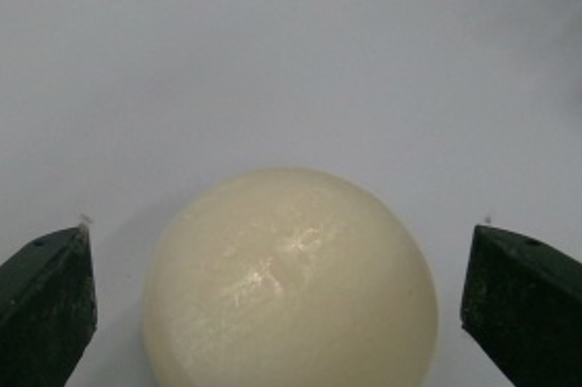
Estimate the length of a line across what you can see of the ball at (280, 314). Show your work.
Actual size ≈ 6.4 cm
Endpoints: (146, 314), (435, 314)
Size in the image = 435 − 146 = 289 px
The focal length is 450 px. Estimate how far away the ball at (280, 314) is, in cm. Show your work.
Depth = focal length × actual size / size in the image = 450 × 6.4 / 289 = 10.0 cm
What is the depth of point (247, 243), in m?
0.099
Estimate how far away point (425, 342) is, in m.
0.096
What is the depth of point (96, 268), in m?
0.133
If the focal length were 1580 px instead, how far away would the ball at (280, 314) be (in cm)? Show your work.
Depth = focal length × actual size / size in the image = 1580 × 6.4 / 289 = 35.0 cm
